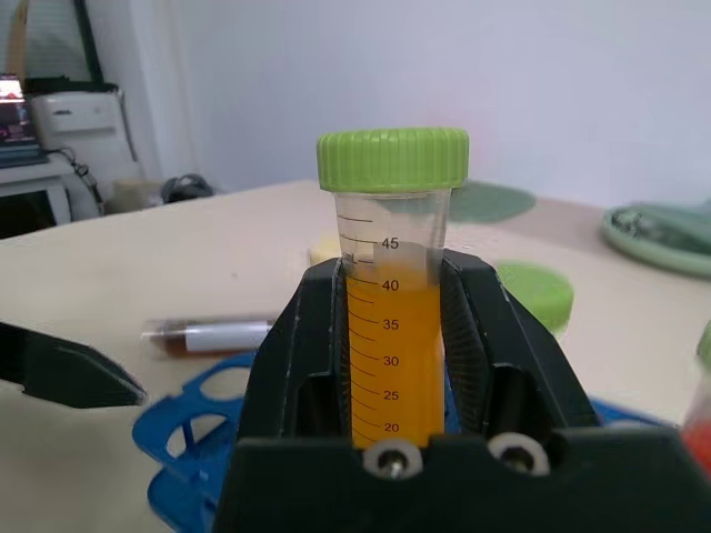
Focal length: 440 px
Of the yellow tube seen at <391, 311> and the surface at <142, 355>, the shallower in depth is the yellow tube seen at <391, 311>.
